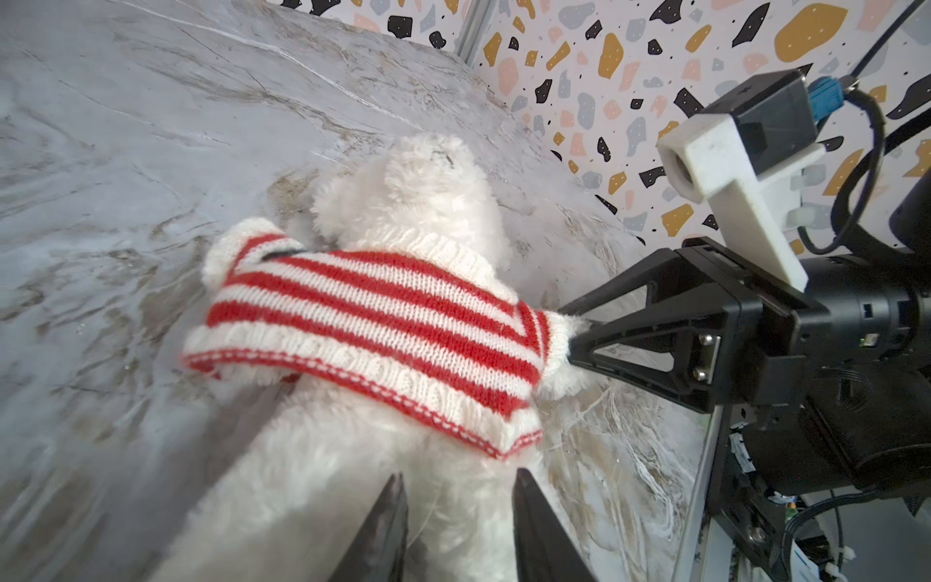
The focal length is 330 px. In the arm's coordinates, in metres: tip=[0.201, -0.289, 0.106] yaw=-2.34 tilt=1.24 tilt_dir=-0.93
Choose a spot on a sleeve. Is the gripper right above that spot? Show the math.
Sleeve: pixel (253, 239)
Spot straight below the gripper: (429, 512)
Error right in the picture ≈ -0.090 m
Error up in the picture ≈ 0.101 m
Picture right, in the arm's axes = (cos(yaw), sin(yaw)) = (cos(-2.34), sin(-2.34)) = (-0.696, -0.718)
Picture up, in the arm's axes = (-sin(yaw), cos(yaw)) = (0.718, -0.696)
Move = error right * picture right + error up * picture up = -0.090 * (-0.696, -0.718) + 0.101 * (0.718, -0.696) = (0.135, -0.006) m
Goal = tip + move = (0.201, -0.289) + (0.135, -0.006) = (0.336, -0.295) m
Length of the move = sqrt(0.135^2 + (-0.006)^2) = 0.135 m
Lined up (within 0.02 m)? 0.135 >= 0.02, so no
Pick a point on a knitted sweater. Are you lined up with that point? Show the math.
Knitted sweater: pixel (395, 316)
Spot straight below the gripper: (429, 512)
Error right in the picture ≈ -0.024 m
Error up in the picture ≈ 0.059 m
Picture right, in the arm's axes = (cos(yaw), sin(yaw)) = (cos(-2.34), sin(-2.34)) = (-0.696, -0.718)
Picture up, in the arm's axes = (-sin(yaw), cos(yaw)) = (0.718, -0.696)
Move = error right * picture right + error up * picture up = -0.024 * (-0.696, -0.718) + 0.059 * (0.718, -0.696) = (0.059, -0.024) m
Goal = tip + move = (0.201, -0.289) + (0.059, -0.024) = (0.260, -0.313) m
Length of the move = sqrt(0.059^2 + (-0.024)^2) = 0.064 m
Lined up (within 0.02 m)? 0.064 >= 0.02, so no
